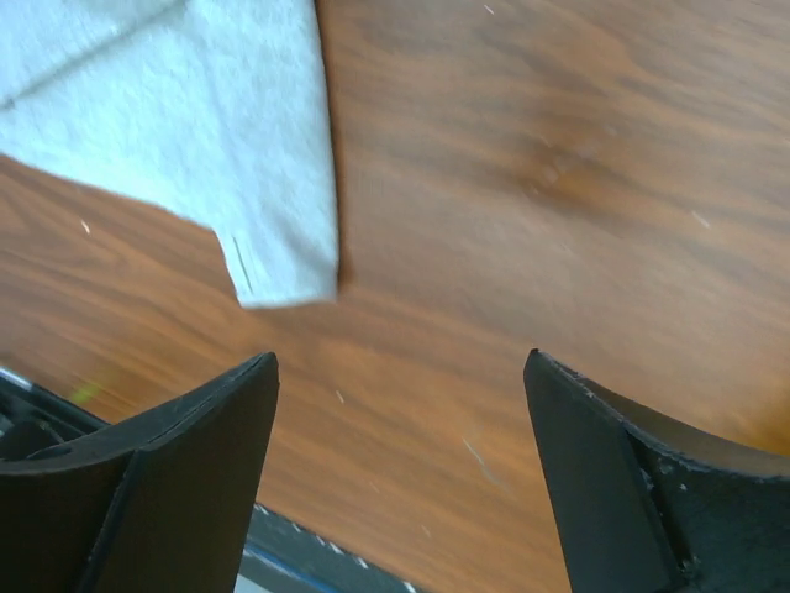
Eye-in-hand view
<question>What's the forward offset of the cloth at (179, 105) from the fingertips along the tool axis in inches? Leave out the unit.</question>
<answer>6.2</answer>
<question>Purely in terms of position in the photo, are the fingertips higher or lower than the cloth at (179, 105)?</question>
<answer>lower</answer>
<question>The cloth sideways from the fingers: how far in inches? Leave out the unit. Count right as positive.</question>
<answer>-4.6</answer>
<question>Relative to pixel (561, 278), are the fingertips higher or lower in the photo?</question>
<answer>lower</answer>
